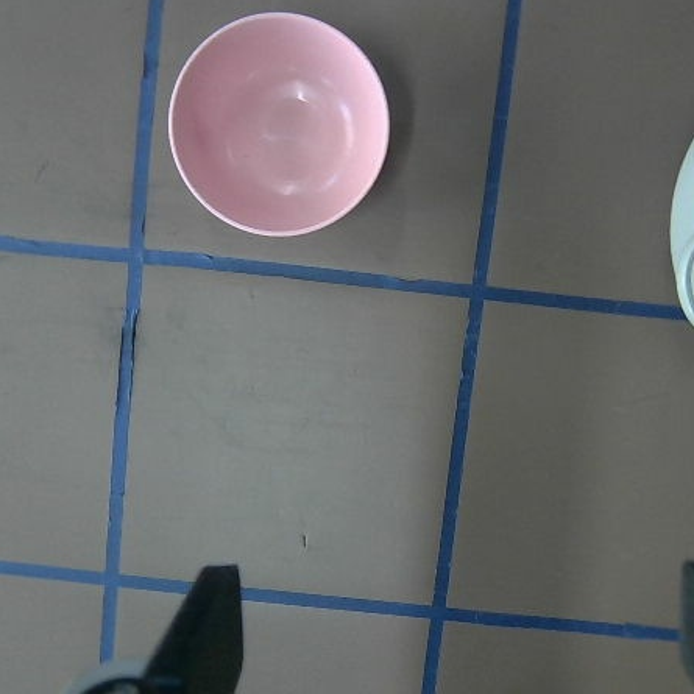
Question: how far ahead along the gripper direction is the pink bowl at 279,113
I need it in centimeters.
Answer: Approx. 34.4 cm.

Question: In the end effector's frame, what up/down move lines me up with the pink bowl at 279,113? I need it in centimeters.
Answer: Go 16.3 cm up.

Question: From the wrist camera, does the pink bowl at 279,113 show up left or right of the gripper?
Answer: Should be left.

